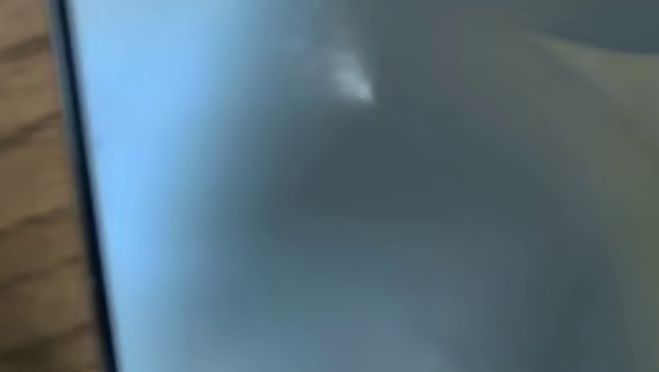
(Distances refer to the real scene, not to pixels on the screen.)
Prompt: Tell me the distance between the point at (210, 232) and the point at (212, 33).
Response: 1.9 centimeters

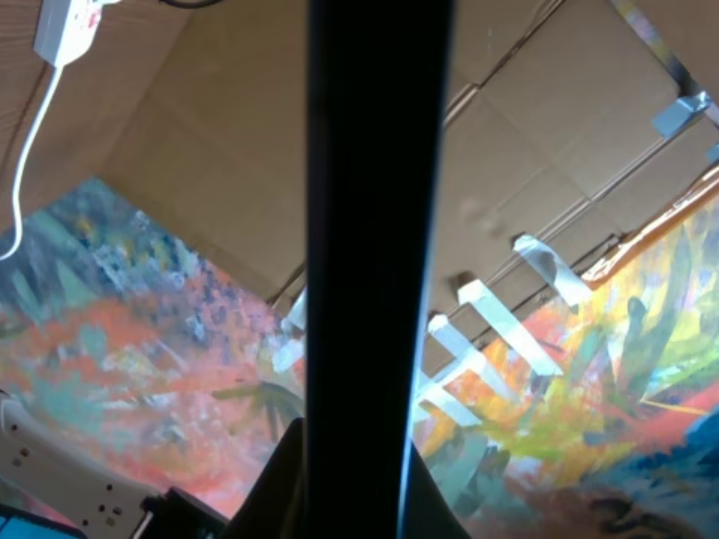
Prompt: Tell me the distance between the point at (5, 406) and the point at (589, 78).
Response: 91.7 centimeters

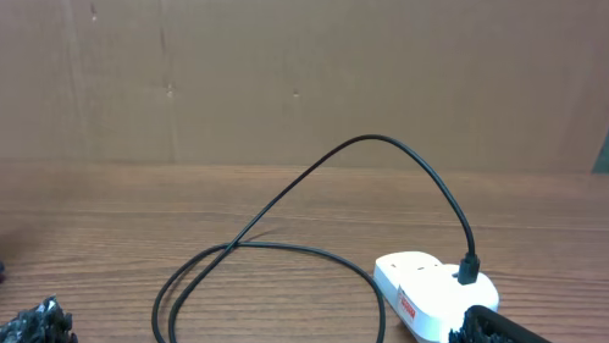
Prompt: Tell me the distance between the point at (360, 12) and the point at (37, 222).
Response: 49.6 centimeters

